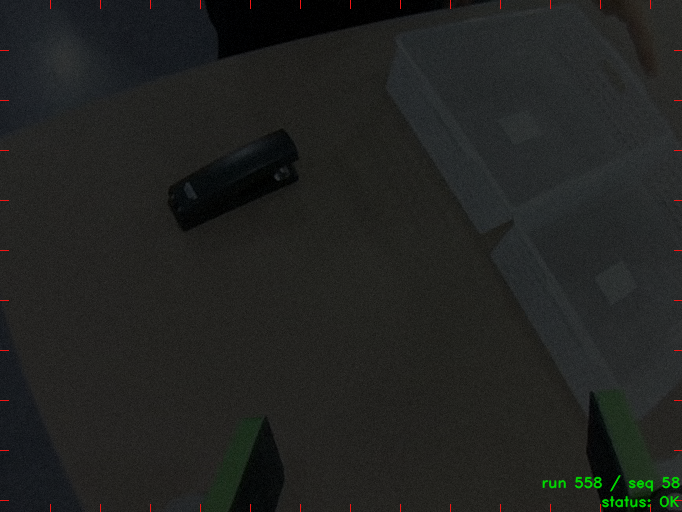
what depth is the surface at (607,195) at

61.9 centimeters.

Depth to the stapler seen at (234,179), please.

46.7 centimeters.

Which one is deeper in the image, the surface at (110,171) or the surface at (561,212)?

The surface at (561,212).

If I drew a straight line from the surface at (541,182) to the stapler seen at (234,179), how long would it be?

33.8 centimeters.

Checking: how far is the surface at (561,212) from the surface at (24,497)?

125.4 centimeters.

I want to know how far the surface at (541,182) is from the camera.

60.2 centimeters.

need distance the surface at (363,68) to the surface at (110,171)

29.2 centimeters.

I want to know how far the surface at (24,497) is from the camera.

109.3 centimeters.

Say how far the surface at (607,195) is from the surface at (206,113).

45.8 centimeters.

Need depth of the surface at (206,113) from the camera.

53.7 centimeters.

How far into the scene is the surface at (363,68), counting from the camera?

60.6 centimeters.

